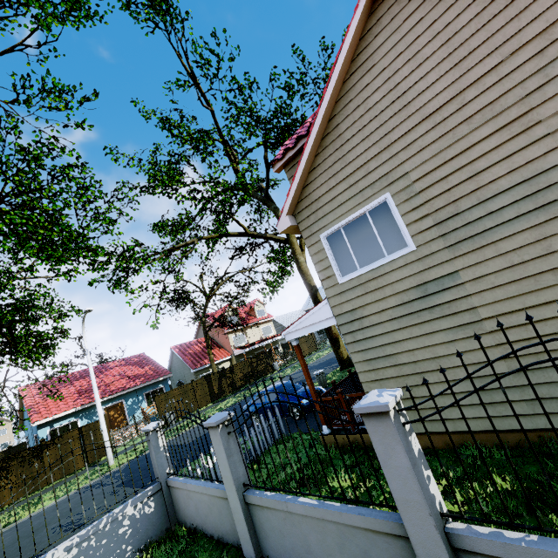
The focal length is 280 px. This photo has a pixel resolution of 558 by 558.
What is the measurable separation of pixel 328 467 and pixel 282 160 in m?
8.40

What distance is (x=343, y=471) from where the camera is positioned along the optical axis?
616 centimetres

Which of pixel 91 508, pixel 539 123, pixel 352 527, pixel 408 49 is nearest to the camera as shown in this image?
pixel 352 527

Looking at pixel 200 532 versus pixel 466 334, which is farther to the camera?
pixel 200 532

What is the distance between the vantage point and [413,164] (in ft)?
18.9

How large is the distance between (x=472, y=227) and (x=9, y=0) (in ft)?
44.7

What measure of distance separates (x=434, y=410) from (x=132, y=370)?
28929 millimetres

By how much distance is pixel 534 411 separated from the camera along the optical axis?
4.84 meters

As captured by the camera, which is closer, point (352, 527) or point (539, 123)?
point (352, 527)

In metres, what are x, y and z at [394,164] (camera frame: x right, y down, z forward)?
(2.49, -2.47, 6.01)

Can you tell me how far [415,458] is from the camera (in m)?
2.92

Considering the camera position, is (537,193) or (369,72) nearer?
(537,193)

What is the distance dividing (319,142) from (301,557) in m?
8.22

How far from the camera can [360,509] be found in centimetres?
349

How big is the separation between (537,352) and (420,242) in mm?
2697

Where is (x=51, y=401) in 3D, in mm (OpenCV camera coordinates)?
(-18164, 9797, 22312)

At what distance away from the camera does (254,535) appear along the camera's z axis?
4793 millimetres

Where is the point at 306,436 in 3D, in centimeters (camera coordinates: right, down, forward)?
(93, 535, 949)

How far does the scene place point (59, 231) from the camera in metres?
11.2

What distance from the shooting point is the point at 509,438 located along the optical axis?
513cm

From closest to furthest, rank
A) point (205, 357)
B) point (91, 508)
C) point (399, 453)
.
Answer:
1. point (399, 453)
2. point (91, 508)
3. point (205, 357)

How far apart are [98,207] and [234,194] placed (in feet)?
23.7

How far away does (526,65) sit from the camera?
179 inches
